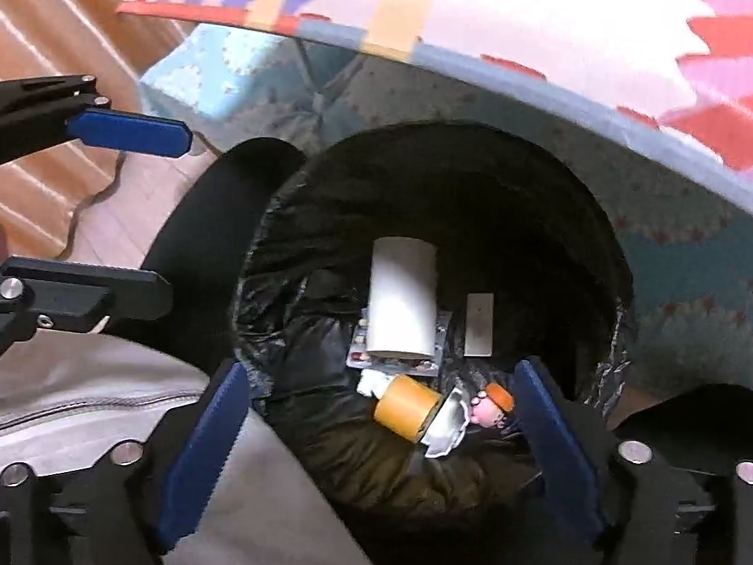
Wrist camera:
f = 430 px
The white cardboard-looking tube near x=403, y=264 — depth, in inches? 14.2 in.
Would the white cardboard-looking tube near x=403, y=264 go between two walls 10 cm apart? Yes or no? Yes.
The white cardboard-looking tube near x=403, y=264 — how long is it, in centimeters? 10.0 cm.
